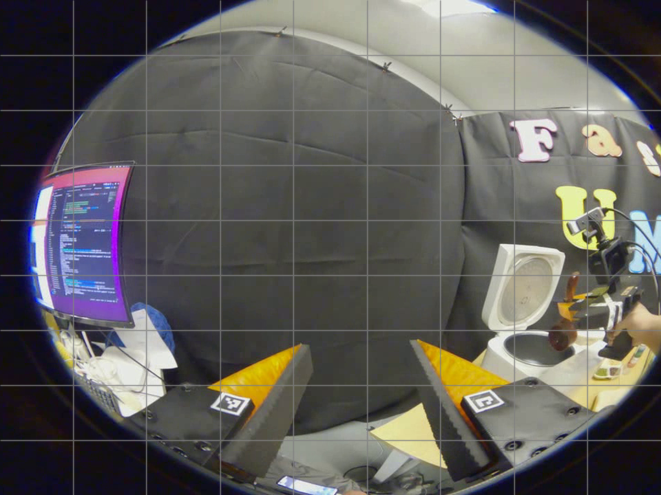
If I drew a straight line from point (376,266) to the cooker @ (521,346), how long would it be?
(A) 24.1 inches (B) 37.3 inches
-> (A) 24.1 inches
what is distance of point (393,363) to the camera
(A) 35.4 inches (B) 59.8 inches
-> (A) 35.4 inches
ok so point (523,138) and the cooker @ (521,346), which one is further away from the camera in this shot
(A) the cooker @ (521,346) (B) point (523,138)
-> (B) point (523,138)
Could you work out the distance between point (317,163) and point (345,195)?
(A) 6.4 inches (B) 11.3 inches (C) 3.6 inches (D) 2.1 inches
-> (A) 6.4 inches
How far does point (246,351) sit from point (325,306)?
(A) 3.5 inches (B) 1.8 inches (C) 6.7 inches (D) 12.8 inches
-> (D) 12.8 inches
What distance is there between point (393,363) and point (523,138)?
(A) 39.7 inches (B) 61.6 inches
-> (B) 61.6 inches
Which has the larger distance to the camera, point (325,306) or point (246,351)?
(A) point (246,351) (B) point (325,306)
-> (B) point (325,306)
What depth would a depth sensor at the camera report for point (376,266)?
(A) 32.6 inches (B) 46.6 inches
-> (A) 32.6 inches
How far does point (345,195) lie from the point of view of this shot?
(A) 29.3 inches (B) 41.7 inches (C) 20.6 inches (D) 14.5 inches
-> (A) 29.3 inches
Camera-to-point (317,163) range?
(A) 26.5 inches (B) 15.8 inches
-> (A) 26.5 inches
